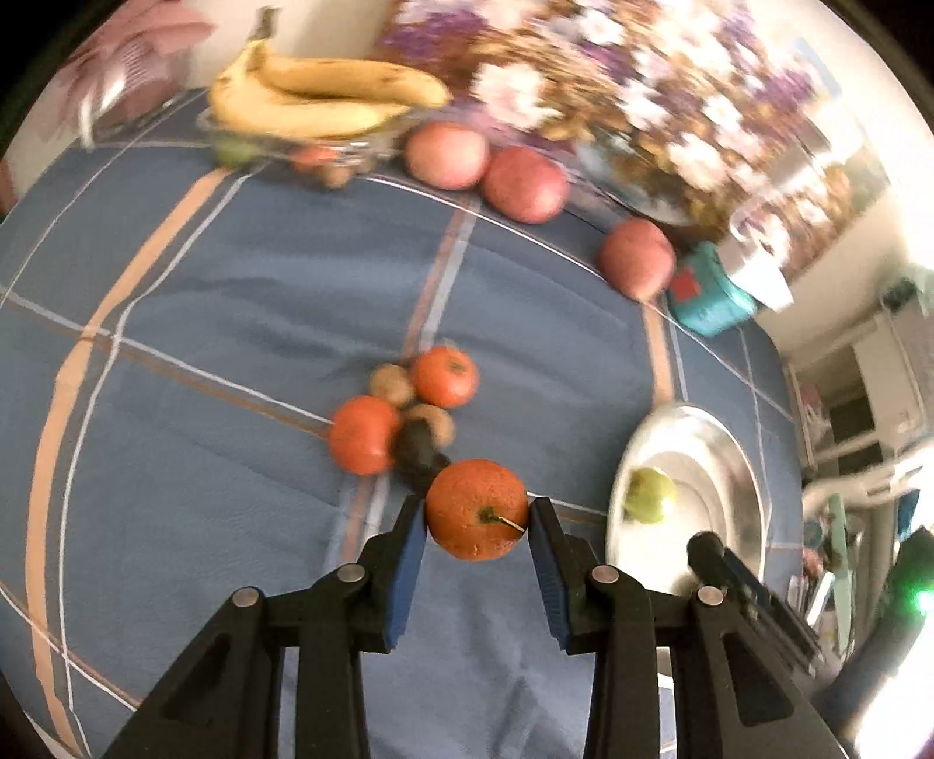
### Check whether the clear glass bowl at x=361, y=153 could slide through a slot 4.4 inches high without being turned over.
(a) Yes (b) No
a

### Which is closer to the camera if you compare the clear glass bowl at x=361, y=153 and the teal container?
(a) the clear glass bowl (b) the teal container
a

